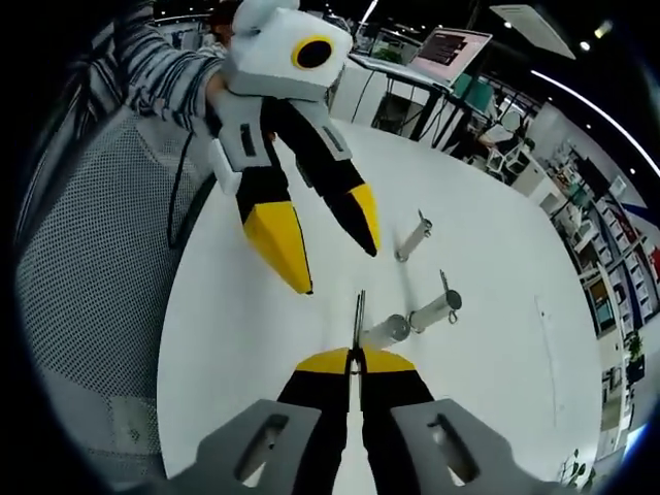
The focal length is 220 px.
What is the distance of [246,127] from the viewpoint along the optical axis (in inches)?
3.93

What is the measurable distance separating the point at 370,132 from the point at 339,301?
41.5 centimetres

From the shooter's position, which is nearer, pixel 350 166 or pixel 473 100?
pixel 350 166

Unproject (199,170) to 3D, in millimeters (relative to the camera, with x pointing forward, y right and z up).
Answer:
(224, -185, 106)

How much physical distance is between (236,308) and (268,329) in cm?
3.4

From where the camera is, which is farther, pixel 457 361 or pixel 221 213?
pixel 221 213

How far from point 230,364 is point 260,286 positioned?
0.078 m

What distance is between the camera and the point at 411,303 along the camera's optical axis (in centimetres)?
22.6

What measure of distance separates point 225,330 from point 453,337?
236 millimetres

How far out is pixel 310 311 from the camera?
0.631 feet

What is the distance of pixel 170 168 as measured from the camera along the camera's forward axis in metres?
0.181

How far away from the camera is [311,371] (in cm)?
8.3

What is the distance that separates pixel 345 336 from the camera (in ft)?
0.616

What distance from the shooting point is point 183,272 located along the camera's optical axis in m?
0.173

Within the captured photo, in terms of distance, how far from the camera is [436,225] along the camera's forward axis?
12.46 inches

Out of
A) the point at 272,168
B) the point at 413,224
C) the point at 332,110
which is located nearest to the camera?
the point at 272,168

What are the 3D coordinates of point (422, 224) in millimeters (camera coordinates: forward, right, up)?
(210, 81, 28)
